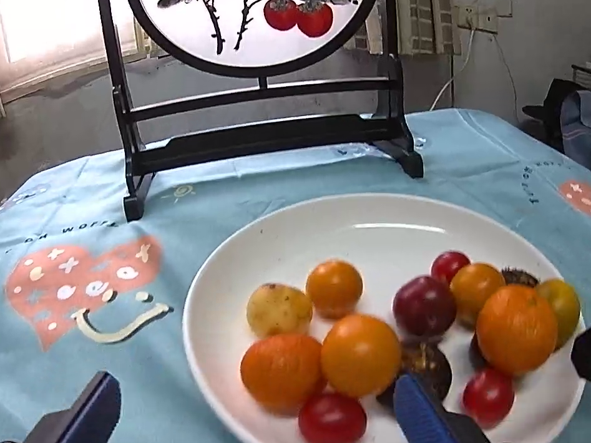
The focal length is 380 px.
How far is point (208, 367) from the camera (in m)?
0.197
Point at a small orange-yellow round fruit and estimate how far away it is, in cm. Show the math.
Location: (361, 351)
Edge pixels: (361, 314), (361, 397)
Apparent size = 397 - 314 = 83 px
Real size ≈ 3.7 cm
Depth = focal length · real size / apparent size = 380 · 3.7 / 83 = 16.9 cm
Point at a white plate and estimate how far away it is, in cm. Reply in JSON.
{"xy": [392, 238], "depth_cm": 30.2}
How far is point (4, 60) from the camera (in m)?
0.878
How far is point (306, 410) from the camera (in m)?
0.167
